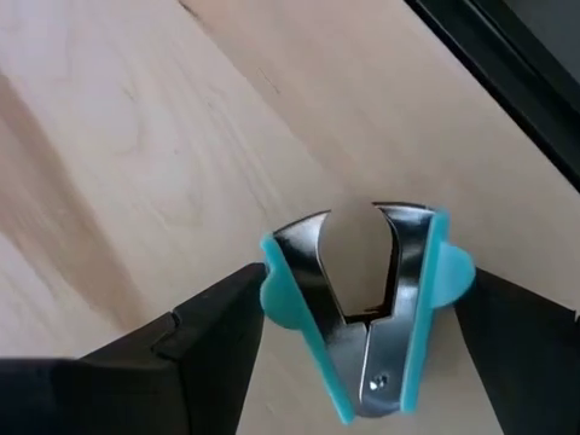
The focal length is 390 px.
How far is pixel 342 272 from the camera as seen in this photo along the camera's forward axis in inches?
4.52

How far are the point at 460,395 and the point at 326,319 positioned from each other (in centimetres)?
5.0

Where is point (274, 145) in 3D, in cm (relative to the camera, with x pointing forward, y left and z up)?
(11.9, 0.4, 2.2)

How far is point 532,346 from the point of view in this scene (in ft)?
0.224

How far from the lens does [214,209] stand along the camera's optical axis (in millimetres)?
118

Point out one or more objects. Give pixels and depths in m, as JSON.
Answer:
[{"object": "teal stapler remover", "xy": [360, 319], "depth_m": 0.099}]

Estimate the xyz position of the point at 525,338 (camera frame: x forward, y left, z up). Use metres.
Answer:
(0.070, -0.045, -0.023)

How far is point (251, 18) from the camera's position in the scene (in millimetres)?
122

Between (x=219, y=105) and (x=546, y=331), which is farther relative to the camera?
(x=219, y=105)

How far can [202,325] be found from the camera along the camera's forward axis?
0.236 ft

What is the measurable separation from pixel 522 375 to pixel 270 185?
8.0 centimetres

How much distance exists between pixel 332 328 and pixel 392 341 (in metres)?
0.016

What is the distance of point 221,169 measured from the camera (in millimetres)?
119

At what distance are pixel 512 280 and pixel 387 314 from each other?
0.045 m

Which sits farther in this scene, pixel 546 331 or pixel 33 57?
pixel 33 57

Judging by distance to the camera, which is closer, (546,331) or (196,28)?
(546,331)

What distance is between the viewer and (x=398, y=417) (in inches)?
4.34

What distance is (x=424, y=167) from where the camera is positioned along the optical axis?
116mm
